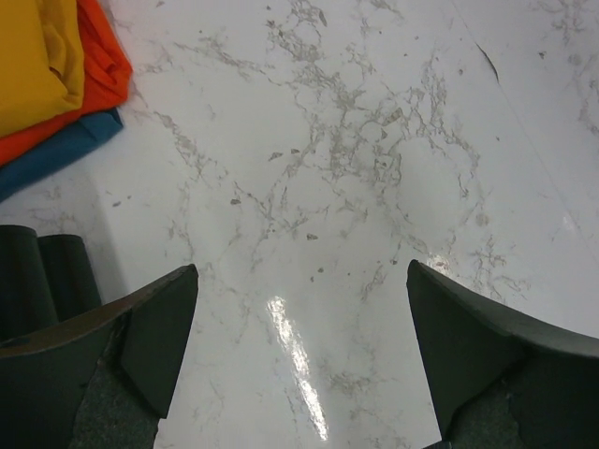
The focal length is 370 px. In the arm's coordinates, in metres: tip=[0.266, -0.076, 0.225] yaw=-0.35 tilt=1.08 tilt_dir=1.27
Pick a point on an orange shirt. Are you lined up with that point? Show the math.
Orange shirt: pixel (107, 65)
Spot straight below the gripper: (323, 287)
Error right in the image ≈ -0.218 m
Error up in the image ≈ 0.225 m
Image right, in the arm's axes = (cos(yaw), sin(yaw)) = (cos(-0.35), sin(-0.35)) = (0.939, -0.343)
Image up, in the arm's axes = (-sin(yaw), cos(yaw)) = (0.343, 0.939)
Move = error right × image right + error up × image up = -0.218 × (0.939, -0.343) + 0.225 × (0.343, 0.939) = (-0.128, 0.286) m
New position = tip + move = (0.266, -0.076) + (-0.128, 0.286) = (0.138, 0.210) m
Distance to move = √((-0.128)² + 0.286²) = 0.313 m
Lined up (within 0.02 m)? 0.313 ≥ 0.02, so no
